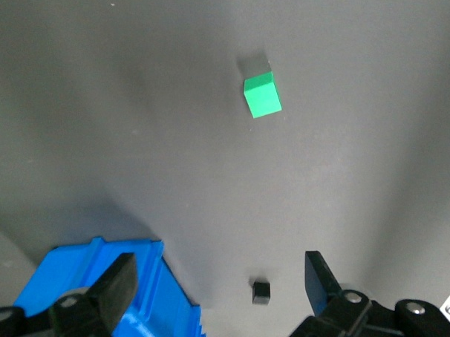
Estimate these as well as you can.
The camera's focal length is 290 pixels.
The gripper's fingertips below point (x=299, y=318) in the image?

no

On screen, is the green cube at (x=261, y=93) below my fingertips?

no

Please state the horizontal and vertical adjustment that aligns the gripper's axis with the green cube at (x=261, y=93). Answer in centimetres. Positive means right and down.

(3.5, -12.5)

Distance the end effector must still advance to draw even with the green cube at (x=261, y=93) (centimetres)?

17.4

